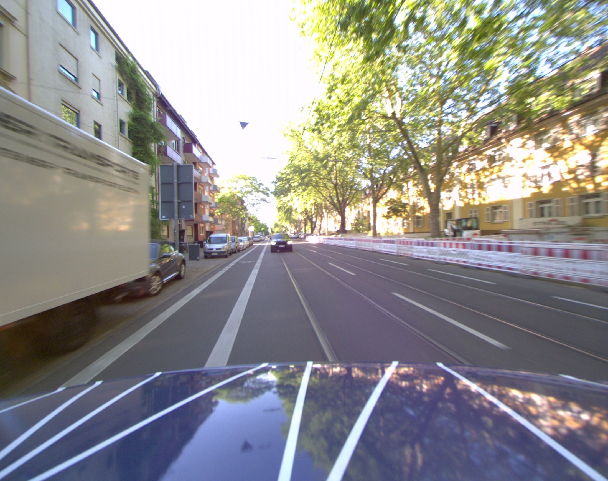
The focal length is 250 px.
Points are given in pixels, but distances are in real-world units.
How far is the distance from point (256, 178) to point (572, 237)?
62.0m

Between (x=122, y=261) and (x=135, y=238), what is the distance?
0.60 metres

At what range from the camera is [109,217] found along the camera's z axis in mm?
4340

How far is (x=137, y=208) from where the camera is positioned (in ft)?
17.0

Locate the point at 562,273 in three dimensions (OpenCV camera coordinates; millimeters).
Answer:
(8181, 1035, 7749)

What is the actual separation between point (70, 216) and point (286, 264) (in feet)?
35.3

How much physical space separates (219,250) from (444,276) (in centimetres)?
1395

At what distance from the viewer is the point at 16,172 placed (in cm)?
279

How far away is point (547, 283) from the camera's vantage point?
711 cm

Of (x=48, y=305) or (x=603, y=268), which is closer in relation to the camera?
(x=48, y=305)

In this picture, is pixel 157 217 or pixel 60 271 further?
pixel 157 217

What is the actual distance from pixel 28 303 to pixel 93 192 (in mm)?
1791

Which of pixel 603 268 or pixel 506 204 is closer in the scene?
pixel 603 268

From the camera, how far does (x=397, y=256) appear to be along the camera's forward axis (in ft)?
52.9

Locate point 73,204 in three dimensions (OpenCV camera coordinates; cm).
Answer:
(-318, -50, 358)

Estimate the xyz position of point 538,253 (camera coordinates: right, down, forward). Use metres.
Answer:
(7.07, 0.39, 7.40)

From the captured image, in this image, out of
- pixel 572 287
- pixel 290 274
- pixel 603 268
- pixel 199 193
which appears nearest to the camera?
pixel 603 268

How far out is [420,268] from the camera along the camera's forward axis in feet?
37.8

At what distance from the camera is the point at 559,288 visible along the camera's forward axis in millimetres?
7094

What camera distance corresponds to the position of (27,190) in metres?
2.91

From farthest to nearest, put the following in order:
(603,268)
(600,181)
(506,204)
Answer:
(506,204)
(600,181)
(603,268)

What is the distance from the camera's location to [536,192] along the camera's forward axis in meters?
21.2

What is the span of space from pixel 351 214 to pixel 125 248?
2824 inches
